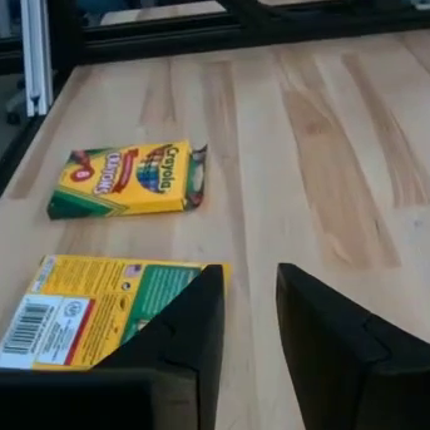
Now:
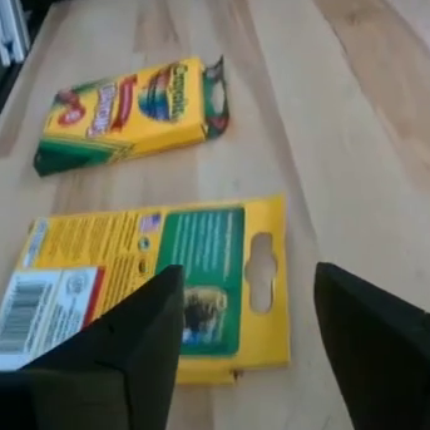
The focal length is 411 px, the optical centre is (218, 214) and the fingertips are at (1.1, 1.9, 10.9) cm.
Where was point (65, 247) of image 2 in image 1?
[67, 280]
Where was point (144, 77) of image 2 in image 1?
[144, 152]
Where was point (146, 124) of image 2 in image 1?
[140, 192]
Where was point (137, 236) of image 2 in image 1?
[122, 279]
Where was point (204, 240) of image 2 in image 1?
[170, 289]
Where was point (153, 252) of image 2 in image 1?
[132, 293]
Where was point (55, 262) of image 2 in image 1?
[58, 291]
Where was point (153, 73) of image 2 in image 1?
[151, 150]
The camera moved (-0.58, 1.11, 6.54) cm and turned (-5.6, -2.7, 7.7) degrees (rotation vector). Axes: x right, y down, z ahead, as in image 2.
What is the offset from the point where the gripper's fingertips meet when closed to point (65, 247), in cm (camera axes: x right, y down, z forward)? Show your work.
Same point in image 1: (67, 280)
Lens distortion: small
Without the rotation = (67, 280) rotated by (5.6, 2.7, -7.7) degrees = (98, 256)
Parallax in x = 98 - 65 = 33 px
Pixels from centre = 98 - 218 = -120 px
Depth = (focal length · move right - pixels from centre · move ahead) / parallax = (411 · (-0.58) - (-120) · 6.54) / 33 = (-238.38 - (-784.8)) / 33 = 546.42 / 33 = 16.6 cm
Right of the camera = (x - centre x) · depth / focal length = (65 - 218) · 16.6 / 411 = -6.2 cm
Down from the camera = (y - centre y) · depth / focal length = (247 - 214) · 16.6 / 411 = 1.3 cm
Offset = (right, down, depth) - fingertips = (-6.2, 1.3, 16.6) - (1.1, 1.9, 10.9) = (-7.3, -0.6, 5.7) cm
Would closing now pinch that exact spot? no
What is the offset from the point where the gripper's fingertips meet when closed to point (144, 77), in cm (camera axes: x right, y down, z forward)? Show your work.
Same point in image 1: (144, 152)
Lens distortion: small
Without the rotation = (144, 152) rotated by (5.6, 2.7, -7.7) degrees = (152, 120)
Parallax in y = 120 - 77 = 43 px
Pixels from centre = 120 - 214 = -94 px
Depth = (focal length · move down - pixels from centre · move ahead) / parallax = (411 · 1.11 - (-94) · 6.54) / 43 = (456.21 - (-614.76)) / 43 = 1070.97 / 43 = 24.9 cm
Right of the camera = (x - centre x) · depth / focal length = (144 - 218) · 24.9 / 411 = -4.5 cm
Down from the camera = (y - centre y) · depth / focal length = (77 - 214) · 24.9 / 411 = -8.3 cm
Offset = (right, down, depth) - fingertips = (-4.5, -8.3, 24.9) - (1.1, 1.9, 10.9) = (-5.6, -10.2, 14.0) cm
Would closing now pinch that exact spot? no
